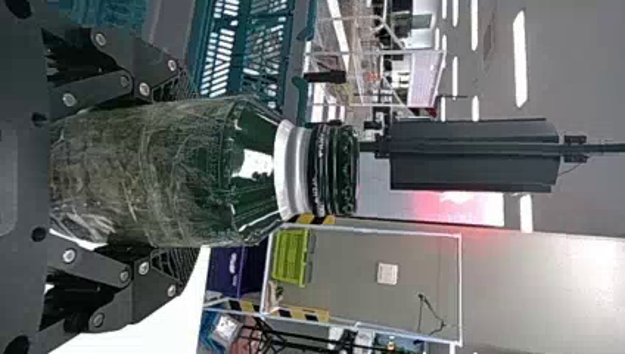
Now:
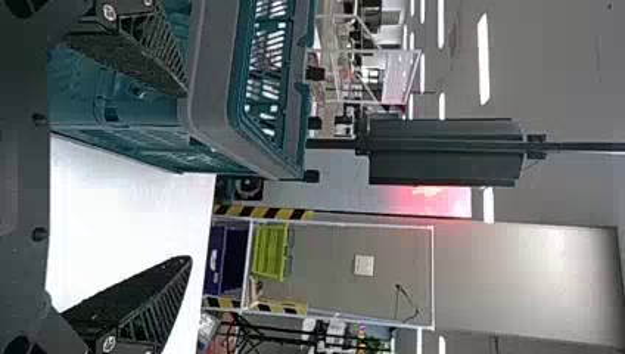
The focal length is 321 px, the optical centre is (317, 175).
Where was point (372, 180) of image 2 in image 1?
[394, 185]
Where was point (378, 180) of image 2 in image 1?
[401, 185]
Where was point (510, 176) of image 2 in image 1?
[546, 181]
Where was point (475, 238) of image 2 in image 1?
[509, 248]
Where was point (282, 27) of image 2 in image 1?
[281, 21]
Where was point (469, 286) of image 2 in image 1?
[501, 300]
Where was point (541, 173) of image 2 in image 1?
[585, 179]
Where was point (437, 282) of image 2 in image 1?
[465, 294]
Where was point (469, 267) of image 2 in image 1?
[501, 280]
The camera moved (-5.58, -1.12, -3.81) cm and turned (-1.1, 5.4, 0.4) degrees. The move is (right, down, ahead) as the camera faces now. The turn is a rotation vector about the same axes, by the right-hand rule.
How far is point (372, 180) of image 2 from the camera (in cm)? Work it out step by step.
In image 1: (394, 185)
Lens distortion: small
With the camera's turn undone = (394, 185) rotated by (1.1, -5.4, -0.4) degrees = (363, 178)
Parallax in x = 363 - 372 = -9 px, too small to triangulate
Depth by eye: about 162.8 cm
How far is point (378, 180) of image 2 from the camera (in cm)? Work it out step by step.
In image 1: (401, 185)
Lens distortion: small
With the camera's turn undone = (401, 185) rotated by (1.1, -5.4, -0.4) degrees = (369, 178)
Parallax in x = 369 - 378 = -9 px, too small to triangulate
Depth by eye: about 162.4 cm
